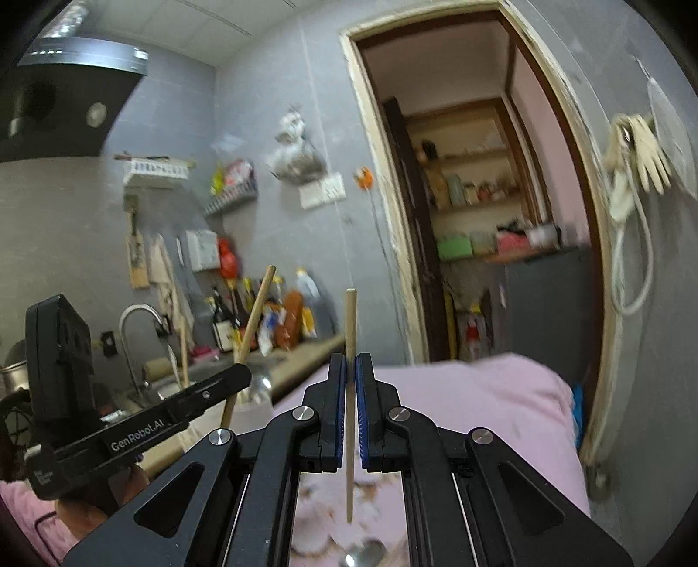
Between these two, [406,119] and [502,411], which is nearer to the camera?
[502,411]

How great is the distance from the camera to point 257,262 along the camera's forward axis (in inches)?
42.00

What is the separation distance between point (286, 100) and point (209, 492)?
1202 millimetres

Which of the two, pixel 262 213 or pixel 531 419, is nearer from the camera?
pixel 531 419

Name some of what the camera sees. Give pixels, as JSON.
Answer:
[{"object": "pale chopstick", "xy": [350, 323]}]

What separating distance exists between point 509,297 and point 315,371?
0.85 meters

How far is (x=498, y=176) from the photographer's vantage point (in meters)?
1.71

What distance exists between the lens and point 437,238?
1989 mm

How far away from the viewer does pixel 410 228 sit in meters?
0.87

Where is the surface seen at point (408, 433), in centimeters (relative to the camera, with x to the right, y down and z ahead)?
(1.9, 4.3, 7.2)

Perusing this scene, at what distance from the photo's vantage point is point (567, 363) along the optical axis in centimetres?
89.5

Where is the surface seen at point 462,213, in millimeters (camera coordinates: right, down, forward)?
(898, -601, 1876)

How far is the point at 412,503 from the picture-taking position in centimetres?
5.0

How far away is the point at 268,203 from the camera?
3.263ft

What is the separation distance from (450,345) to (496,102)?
75.05 inches

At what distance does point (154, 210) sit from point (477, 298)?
6.913 feet

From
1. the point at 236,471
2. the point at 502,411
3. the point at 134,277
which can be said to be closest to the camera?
the point at 236,471

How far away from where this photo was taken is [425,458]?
61 mm
